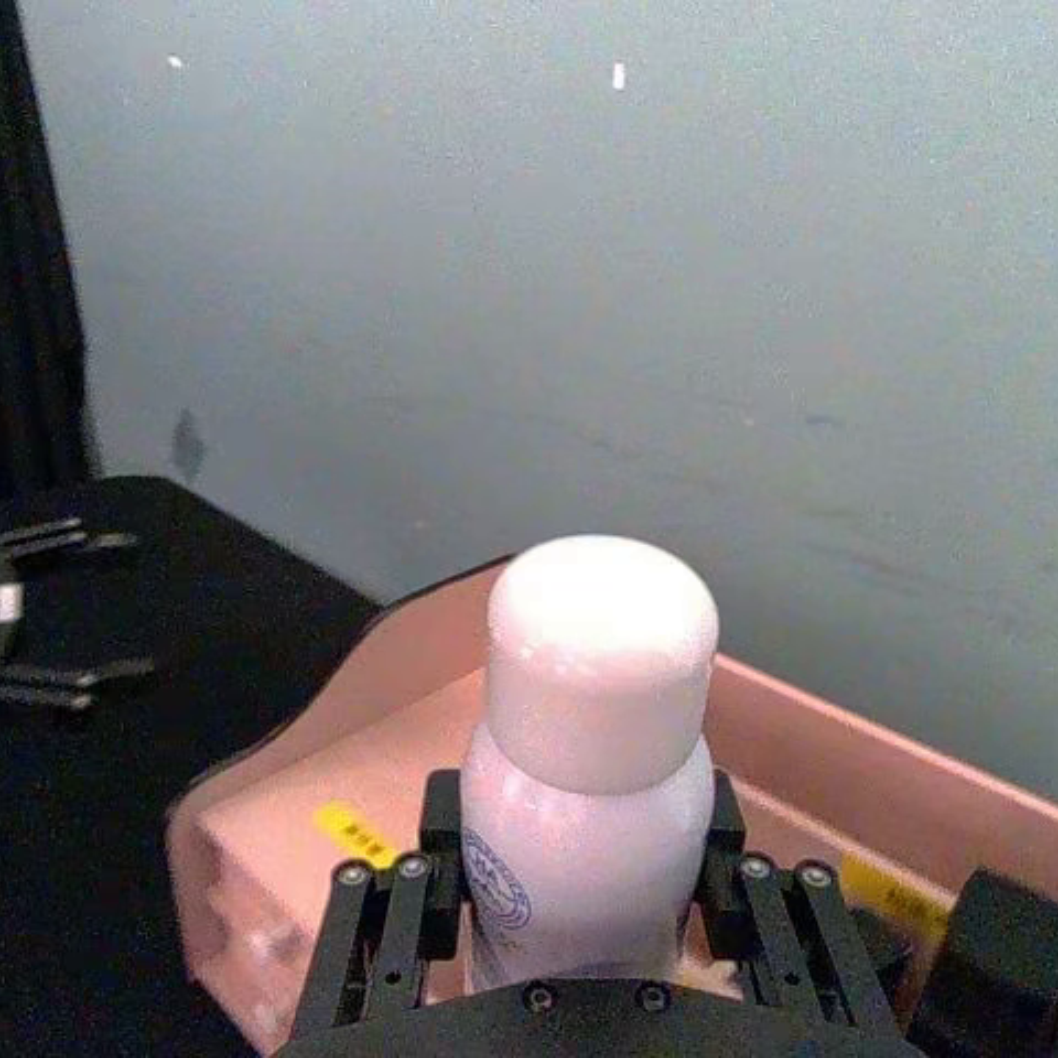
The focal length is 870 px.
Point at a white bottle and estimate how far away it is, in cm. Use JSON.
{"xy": [589, 770], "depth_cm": 12.0}
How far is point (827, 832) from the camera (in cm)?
28.5
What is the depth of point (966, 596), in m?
0.370
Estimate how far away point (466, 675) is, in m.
0.431
